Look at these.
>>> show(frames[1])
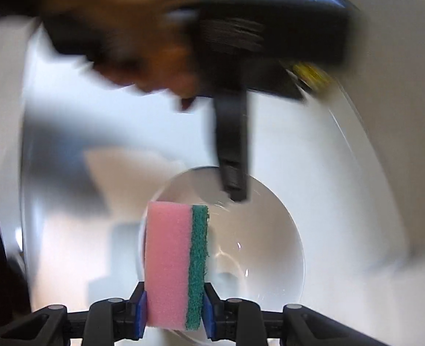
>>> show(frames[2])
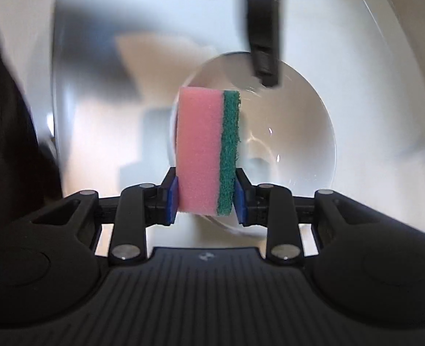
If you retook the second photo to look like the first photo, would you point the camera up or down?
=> up
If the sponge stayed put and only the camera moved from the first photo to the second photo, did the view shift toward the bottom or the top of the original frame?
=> the bottom
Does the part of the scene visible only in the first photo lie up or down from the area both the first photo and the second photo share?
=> up
